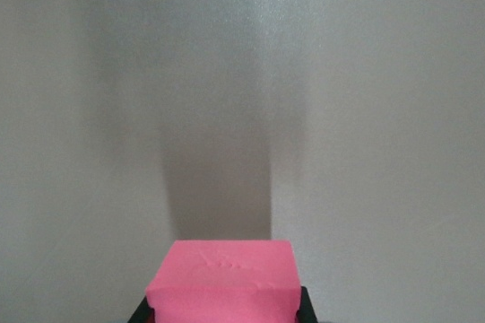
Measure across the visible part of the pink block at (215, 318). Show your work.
Physical span ~ 5.2 cm
Endpoints: (156, 318), (294, 318)
Apparent span = 294 - 156 = 138 px
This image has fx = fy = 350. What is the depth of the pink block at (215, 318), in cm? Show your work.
Depth = focal length * physical span / apparent span = 350 * 5.2 / 138 = 13.2 cm
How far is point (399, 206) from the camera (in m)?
0.240
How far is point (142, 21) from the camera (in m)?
0.220
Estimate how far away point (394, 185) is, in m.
0.238
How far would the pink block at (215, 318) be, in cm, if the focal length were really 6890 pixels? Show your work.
Depth = focal length * physical span / apparent span = 6890 * 5.2 / 138 = 259.6 cm
